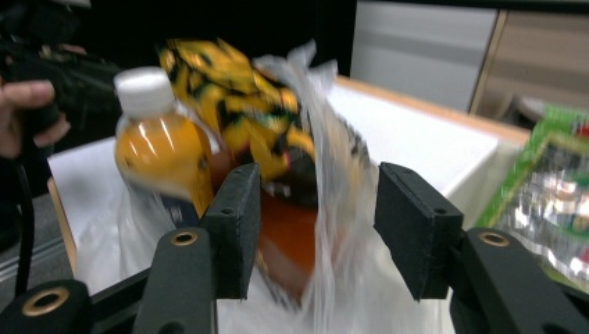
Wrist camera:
Looking at point (143, 77) and point (491, 187), what sits nearer the lens is point (143, 77).
Between point (288, 223) and the bottle at (163, 155), the nearer to the camera turns out to be the bottle at (163, 155).
Point (52, 183) and point (288, 223) sit about 14.4 inches from each other.
